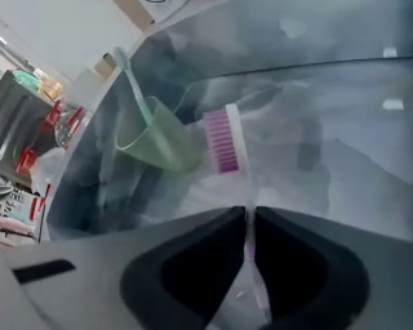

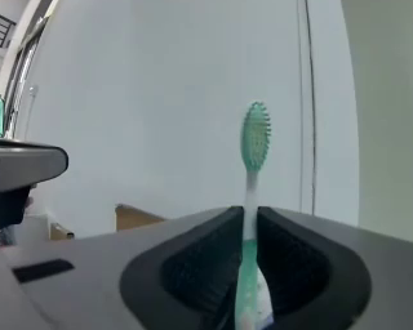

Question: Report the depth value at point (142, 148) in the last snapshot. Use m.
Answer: 0.629m

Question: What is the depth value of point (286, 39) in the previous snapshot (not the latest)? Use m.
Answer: 0.194m

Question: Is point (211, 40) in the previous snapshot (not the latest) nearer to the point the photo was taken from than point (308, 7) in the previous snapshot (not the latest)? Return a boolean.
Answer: false

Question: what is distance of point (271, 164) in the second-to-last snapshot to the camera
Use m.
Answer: 0.216m

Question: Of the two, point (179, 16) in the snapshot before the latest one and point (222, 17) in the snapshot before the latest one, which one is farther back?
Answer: point (179, 16) in the snapshot before the latest one

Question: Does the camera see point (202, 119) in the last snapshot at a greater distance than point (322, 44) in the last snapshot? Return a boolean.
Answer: true

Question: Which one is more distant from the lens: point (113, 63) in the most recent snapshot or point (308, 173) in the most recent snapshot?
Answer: point (113, 63) in the most recent snapshot

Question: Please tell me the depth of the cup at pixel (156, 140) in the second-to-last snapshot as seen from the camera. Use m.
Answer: 0.243m

